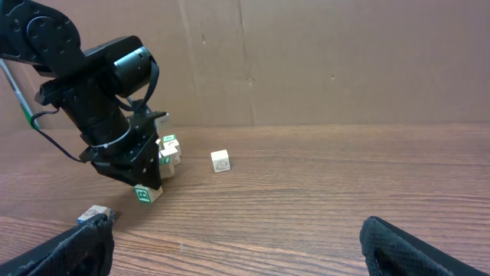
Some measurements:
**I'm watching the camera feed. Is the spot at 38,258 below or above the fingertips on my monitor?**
below

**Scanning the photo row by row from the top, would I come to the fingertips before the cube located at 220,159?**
no

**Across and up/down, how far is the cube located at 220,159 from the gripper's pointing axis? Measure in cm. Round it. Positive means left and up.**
4, -16

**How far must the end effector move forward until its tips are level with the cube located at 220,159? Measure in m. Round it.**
0.33

